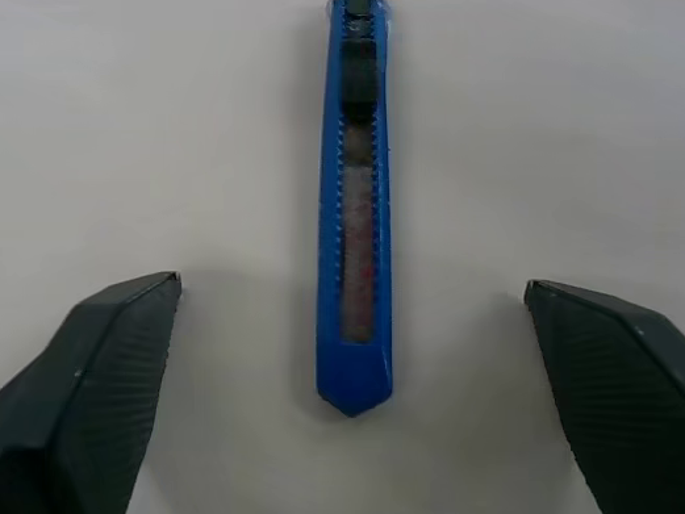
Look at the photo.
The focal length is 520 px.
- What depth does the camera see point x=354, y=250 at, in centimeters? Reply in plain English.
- In camera coordinates, point x=354, y=250 has a depth of 10.4 centimeters.
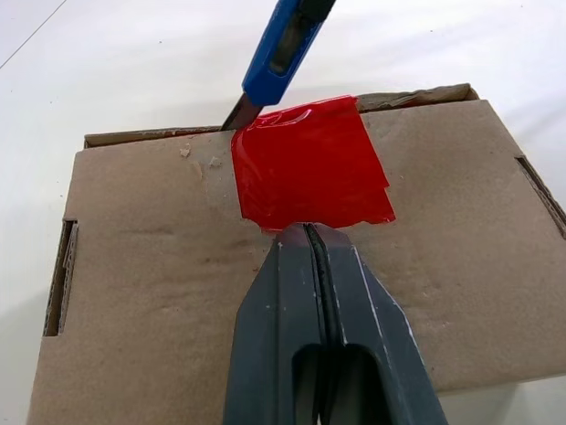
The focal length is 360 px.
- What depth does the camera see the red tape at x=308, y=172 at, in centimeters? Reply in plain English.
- In camera coordinates, the red tape at x=308, y=172 has a depth of 10.9 centimeters.
